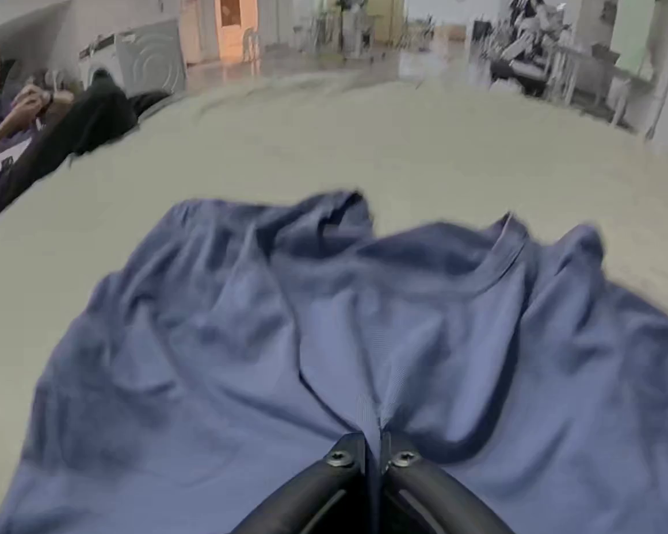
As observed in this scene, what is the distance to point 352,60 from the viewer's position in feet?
14.91

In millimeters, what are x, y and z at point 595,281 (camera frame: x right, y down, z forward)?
(179, 7, 177)

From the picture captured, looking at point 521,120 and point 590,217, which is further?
point 521,120

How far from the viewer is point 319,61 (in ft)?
15.03

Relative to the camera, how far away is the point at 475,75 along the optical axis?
390.9cm

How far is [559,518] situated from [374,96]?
70.4 cm

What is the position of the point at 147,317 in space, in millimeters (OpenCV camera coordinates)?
(-122, 30, 191)

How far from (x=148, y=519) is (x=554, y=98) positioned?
4.64 meters

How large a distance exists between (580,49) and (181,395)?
4.59 meters

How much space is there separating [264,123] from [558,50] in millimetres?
4298

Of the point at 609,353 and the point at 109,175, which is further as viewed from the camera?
the point at 109,175

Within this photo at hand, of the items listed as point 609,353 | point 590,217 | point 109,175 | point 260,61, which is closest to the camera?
point 609,353

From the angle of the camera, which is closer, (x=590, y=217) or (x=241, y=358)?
(x=241, y=358)

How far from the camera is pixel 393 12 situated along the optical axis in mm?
5317

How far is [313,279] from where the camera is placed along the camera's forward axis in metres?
0.21

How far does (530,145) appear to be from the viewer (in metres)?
0.43

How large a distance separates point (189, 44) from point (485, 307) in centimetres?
781.6

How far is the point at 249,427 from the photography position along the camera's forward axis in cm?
14.7

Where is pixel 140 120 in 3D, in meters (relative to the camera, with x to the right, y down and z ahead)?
(-0.474, -0.358, 0.668)

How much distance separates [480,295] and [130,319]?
0.745 feet

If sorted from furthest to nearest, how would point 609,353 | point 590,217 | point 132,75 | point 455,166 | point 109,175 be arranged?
point 132,75
point 109,175
point 455,166
point 590,217
point 609,353

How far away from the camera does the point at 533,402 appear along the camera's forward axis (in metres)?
0.14

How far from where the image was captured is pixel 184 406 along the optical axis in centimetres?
15.6
